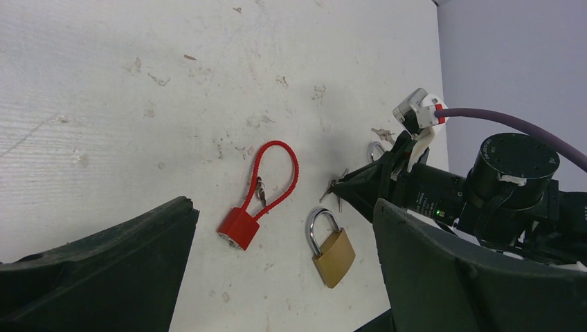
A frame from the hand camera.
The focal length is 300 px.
Q: For alignment with the brass padlock at pixel (333, 259), what lateral step should the arm take?
A: Maybe 59 mm to the right.
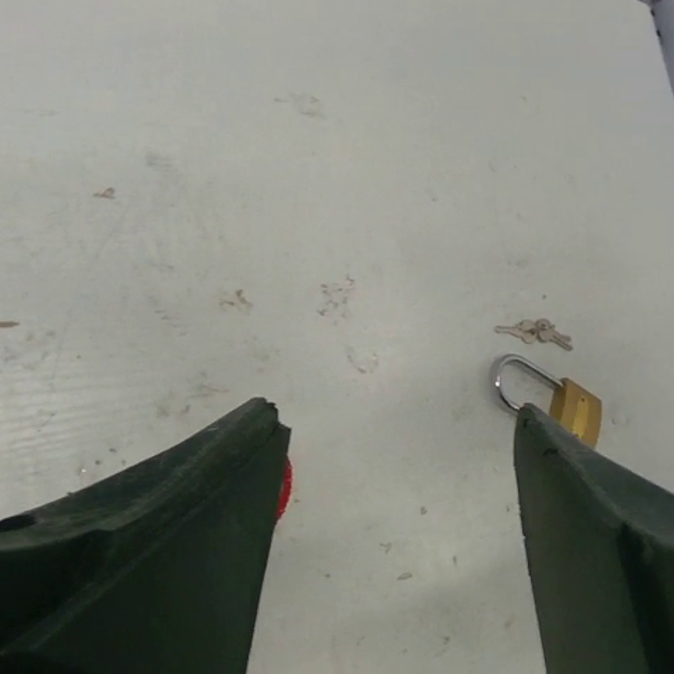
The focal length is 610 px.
Q: For alignment with the key at pixel (524, 329), what lateral step should the arm take?
A: Maybe 94 mm to the right.
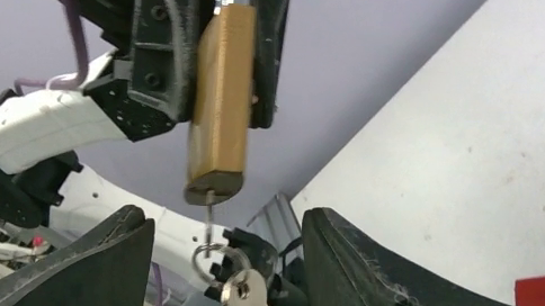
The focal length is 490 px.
Q: For alignment with the thin key at pixel (243, 288), what lateral step should the arm take?
A: Maybe 12 mm to the right.
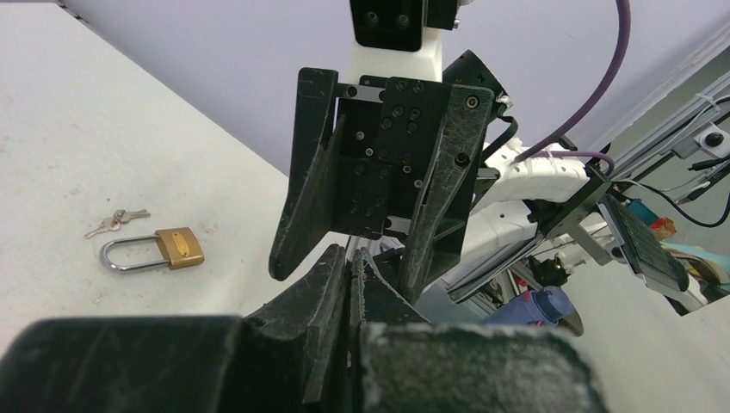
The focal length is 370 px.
Q: For alignment with the key at pixel (110, 224), what lateral step should the arm take?
A: Maybe 313 mm to the left.
